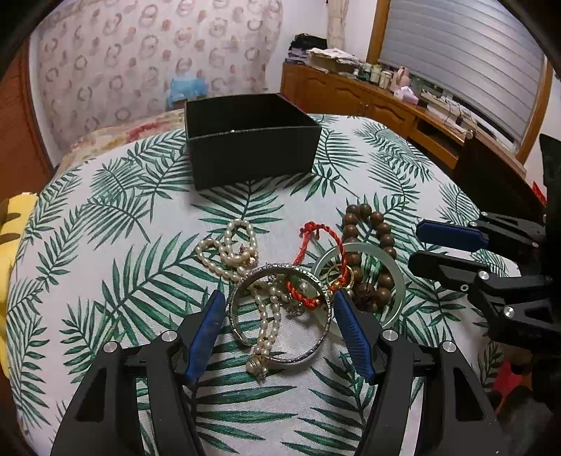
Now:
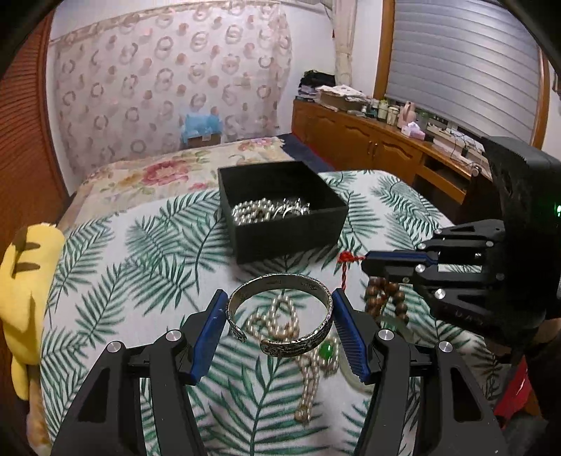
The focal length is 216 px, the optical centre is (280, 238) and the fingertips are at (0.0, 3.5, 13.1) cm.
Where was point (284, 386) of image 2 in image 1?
[236, 326]
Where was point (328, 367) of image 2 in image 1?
[291, 305]
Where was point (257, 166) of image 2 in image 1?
[226, 97]
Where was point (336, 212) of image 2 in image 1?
[306, 130]
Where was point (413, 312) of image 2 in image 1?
[401, 249]
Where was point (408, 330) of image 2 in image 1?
[396, 267]
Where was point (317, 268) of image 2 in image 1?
[286, 194]
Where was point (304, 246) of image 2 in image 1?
[272, 171]
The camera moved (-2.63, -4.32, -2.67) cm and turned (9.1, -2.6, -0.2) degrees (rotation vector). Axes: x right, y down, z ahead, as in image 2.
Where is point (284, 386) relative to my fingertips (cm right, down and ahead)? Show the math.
In image 1: (236, 326)
Lens distortion: too large to triangulate
Depth by eye ≈ 14.3 cm
Right of the camera ≈ 0.3 cm
Down from the camera ≈ 11.7 cm
Offset = (right, down, depth) - fingertips = (0.3, 11.7, 14.3) - (0.0, 3.5, 13.1) = (0.3, 8.2, 1.2) cm
Would closing now pinch that exact spot? no
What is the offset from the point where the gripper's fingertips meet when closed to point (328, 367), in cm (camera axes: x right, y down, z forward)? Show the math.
In image 1: (291, 305)
Lens distortion: too large to triangulate
Depth by eye ≈ 15.5 cm
Right of the camera ≈ 4.0 cm
Down from the camera ≈ 10.8 cm
Offset = (right, down, depth) - fingertips = (4.0, 10.8, 15.5) - (0.0, 3.5, 13.1) = (4.0, 7.3, 2.4) cm
Would closing now pinch that exact spot? no
